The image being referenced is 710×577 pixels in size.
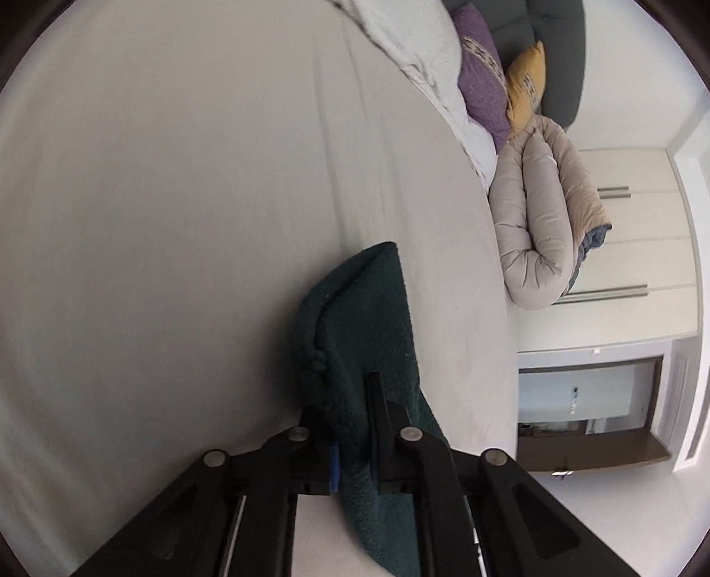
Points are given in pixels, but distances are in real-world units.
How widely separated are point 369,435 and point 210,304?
0.07m

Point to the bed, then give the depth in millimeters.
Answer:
[173, 221], 72 millimeters

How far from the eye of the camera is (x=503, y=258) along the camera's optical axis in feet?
2.62

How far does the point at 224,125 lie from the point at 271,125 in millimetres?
27

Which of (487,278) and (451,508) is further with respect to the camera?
(487,278)

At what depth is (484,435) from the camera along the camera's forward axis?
0.39 metres

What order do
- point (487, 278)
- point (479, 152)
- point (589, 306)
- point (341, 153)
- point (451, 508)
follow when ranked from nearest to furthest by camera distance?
1. point (451, 508)
2. point (341, 153)
3. point (487, 278)
4. point (479, 152)
5. point (589, 306)

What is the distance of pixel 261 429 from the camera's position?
0.09 meters

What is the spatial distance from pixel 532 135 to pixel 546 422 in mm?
3728

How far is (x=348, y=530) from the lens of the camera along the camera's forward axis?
99 mm

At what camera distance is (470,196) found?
19.27 inches

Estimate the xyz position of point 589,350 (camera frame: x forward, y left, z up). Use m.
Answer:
(1.947, -2.288, -0.553)

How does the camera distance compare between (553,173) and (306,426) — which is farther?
(553,173)

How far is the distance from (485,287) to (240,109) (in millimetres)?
472

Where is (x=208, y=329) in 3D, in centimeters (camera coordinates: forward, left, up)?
(7.8, 4.6, -1.2)

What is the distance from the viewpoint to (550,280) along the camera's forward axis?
2.438 ft

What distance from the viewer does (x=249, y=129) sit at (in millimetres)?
100

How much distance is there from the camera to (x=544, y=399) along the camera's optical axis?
2.70m
